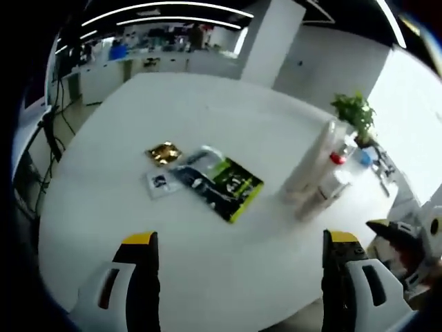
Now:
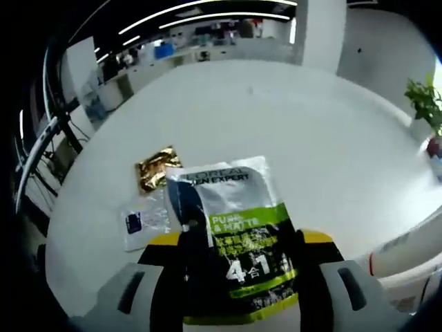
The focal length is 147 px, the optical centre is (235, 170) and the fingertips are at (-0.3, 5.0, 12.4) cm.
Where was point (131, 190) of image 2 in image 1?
[147, 166]
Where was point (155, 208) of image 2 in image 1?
[171, 173]
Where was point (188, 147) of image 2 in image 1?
[177, 141]
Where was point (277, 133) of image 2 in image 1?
[230, 135]
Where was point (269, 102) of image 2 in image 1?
[222, 116]
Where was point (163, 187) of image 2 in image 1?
[172, 162]
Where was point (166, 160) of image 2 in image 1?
[169, 149]
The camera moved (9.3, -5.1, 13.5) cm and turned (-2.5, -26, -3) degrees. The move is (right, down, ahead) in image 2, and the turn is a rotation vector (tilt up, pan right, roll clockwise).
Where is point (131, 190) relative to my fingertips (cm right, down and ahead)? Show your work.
Match in image 1: (147, 166)
Lens distortion: too large to triangulate
Depth by eye: about 15.3 cm
Right of the camera: about -13.4 cm
Down from the camera: about 2.6 cm
Offset = (right, down, depth) - fingertips = (-13.4, 2.6, 15.3) - (-0.3, 5.0, 12.4) = (-13.1, -2.4, 2.9) cm
Would closing now pinch that exact spot? no
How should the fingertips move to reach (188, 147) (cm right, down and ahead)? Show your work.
Match in image 1: (177, 141)
Lens distortion: small
Without the rotation = (177, 141) rotated by (2.5, 26, 3) degrees = (248, 135)
Parallax in x = 248 - 188 = 60 px
Pixels from centre = 248 - 235 = 13 px
Depth = (focal length * move right - pixels from centre * move ahead) / parallax = (147 * 9.3 - 13 * 13.5) / 60 = (1367.1 - 175.5) / 60 = 1191.6 / 60 = 19.9 cm
Right of the camera: about -6.5 cm
Down from the camera: about -3.2 cm
Offset = (right, down, depth) - fingertips = (-6.5, -3.2, 19.9) - (-0.3, 5.0, 12.4) = (-6.2, -8.2, 7.5) cm
Would closing now pinch that exact spot? no
